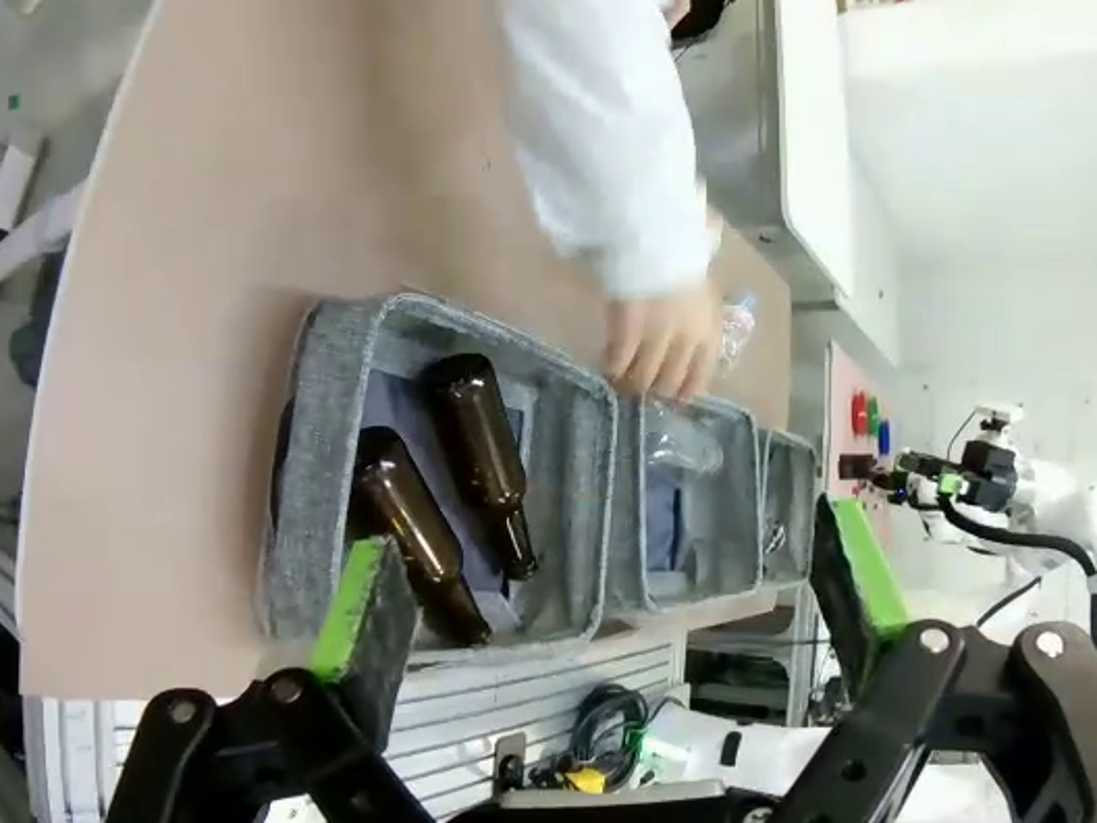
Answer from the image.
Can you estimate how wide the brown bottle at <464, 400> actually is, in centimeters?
5.1
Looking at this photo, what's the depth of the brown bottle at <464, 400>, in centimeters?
52.9
